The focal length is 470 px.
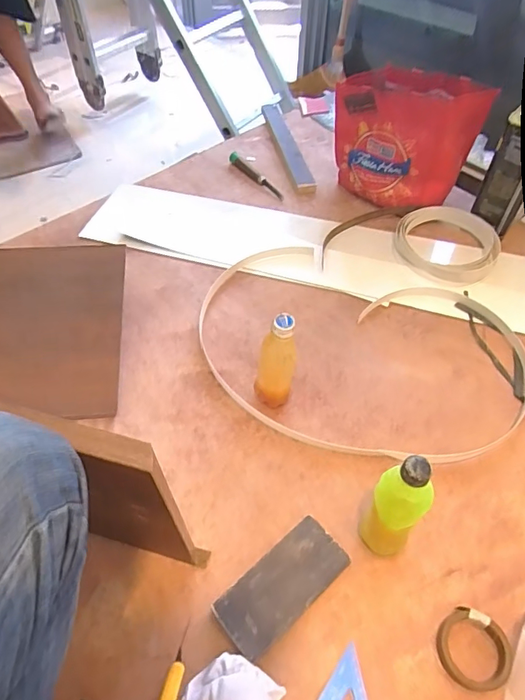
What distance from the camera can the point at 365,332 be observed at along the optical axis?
2.845ft

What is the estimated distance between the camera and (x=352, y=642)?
0.581 meters

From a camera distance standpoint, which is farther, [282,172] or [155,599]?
[282,172]

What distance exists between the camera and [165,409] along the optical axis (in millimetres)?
766

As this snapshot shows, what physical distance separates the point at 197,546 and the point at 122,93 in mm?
1997

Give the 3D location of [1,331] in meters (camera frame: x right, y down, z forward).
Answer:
(-0.421, -0.030, 0.763)

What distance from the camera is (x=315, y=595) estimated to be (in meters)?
0.594

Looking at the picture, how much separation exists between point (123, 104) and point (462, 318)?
5.736 ft

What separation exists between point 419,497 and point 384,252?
1.956ft

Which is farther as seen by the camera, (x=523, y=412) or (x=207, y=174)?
(x=207, y=174)

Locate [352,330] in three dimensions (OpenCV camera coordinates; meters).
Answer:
(0.165, -0.035, 0.871)

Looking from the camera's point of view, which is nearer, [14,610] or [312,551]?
[14,610]

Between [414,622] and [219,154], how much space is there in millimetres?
1057

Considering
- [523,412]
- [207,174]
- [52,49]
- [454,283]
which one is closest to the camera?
[523,412]

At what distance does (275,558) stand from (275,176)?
864 mm

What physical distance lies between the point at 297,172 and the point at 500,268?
50.9 centimetres

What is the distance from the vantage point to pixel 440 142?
0.916m

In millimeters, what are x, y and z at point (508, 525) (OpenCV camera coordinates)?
(348, 248, 669)

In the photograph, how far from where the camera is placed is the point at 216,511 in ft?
2.218

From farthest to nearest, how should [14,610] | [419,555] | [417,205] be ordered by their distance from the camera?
1. [417,205]
2. [419,555]
3. [14,610]

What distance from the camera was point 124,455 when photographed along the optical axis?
37.5 cm

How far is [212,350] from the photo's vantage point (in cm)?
85.1

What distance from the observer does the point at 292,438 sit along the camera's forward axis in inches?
29.16
